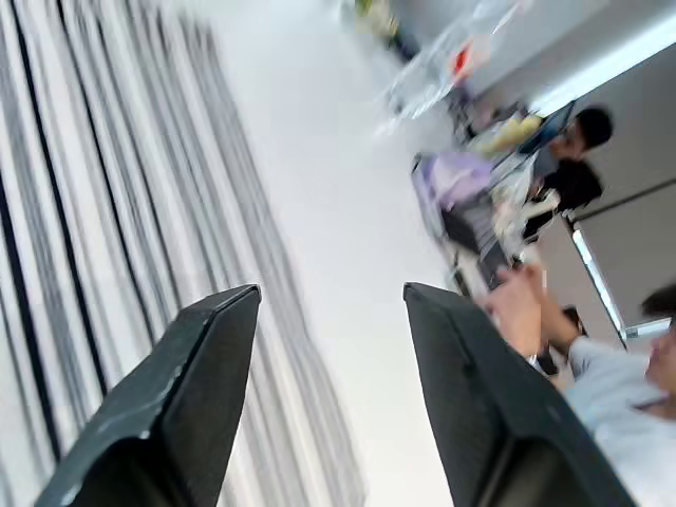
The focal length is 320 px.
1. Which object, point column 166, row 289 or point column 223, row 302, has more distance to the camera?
point column 166, row 289
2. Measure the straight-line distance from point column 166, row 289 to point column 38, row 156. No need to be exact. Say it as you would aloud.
seven centimetres
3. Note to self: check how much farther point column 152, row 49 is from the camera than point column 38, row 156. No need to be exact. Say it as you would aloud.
seven centimetres
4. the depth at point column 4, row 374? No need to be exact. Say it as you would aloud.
ten centimetres
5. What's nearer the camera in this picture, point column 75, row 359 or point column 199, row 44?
point column 75, row 359
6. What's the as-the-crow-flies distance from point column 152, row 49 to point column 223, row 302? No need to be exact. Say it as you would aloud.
twenty-one centimetres
